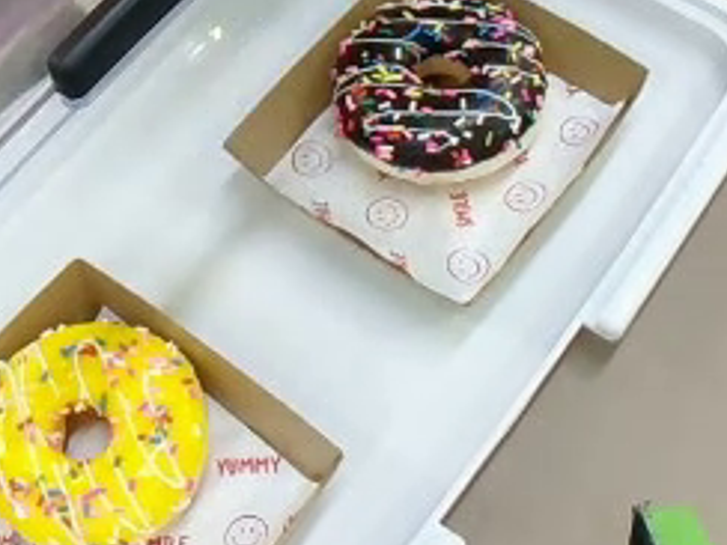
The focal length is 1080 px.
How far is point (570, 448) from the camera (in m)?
0.414
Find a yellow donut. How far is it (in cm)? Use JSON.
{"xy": [120, 373], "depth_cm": 40.8}
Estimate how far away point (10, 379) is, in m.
0.412
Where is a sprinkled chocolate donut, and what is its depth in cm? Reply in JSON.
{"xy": [439, 87], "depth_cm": 45.3}
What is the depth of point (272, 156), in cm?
47.1
